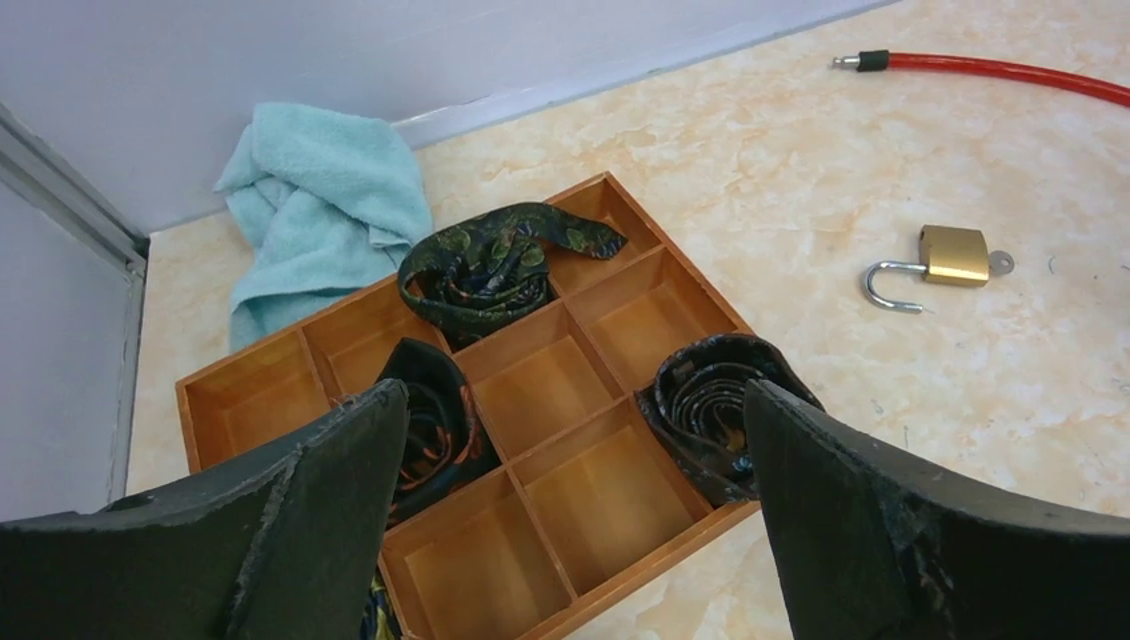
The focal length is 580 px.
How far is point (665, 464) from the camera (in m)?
0.357
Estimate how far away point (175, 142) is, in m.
0.509
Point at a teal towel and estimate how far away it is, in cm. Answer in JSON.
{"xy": [320, 200], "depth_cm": 48.0}
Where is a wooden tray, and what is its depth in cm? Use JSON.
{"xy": [693, 534], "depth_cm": 30.1}
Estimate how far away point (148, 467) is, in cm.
41.4
